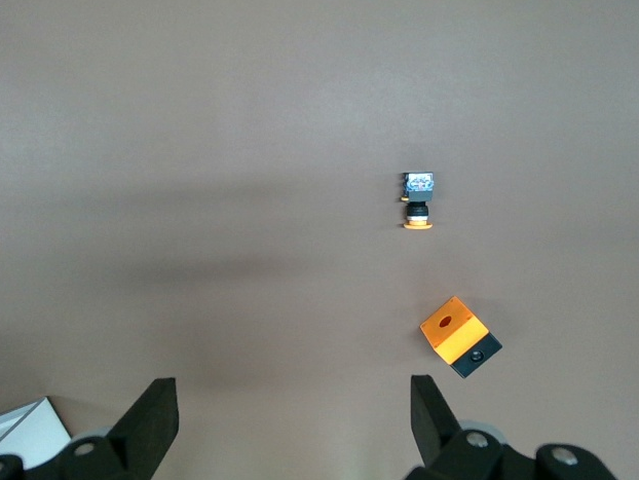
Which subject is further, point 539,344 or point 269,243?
point 539,344

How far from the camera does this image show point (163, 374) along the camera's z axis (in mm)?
616

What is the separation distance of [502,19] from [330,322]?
18.73 inches

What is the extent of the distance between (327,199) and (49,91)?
1.286 ft

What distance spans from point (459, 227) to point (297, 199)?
0.237 metres

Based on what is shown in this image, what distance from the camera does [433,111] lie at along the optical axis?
53.4 cm

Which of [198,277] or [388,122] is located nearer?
[388,122]

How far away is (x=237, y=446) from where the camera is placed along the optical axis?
650 mm

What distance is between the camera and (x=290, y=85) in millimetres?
522

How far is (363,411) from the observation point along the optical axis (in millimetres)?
641

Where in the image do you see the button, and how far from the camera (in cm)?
(419, 202), 54.6 cm

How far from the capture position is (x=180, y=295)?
0.586 meters

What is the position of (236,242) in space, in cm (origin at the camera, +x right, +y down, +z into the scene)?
(-11.8, 0.3, 57.0)

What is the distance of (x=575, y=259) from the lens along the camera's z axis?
58.8cm

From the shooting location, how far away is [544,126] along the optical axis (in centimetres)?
54.2

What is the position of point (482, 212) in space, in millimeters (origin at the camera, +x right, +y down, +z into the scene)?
(234, -40, 568)

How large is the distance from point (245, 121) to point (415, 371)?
454 mm

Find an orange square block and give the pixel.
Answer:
(460,336)

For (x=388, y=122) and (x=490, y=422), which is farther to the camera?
(x=490, y=422)
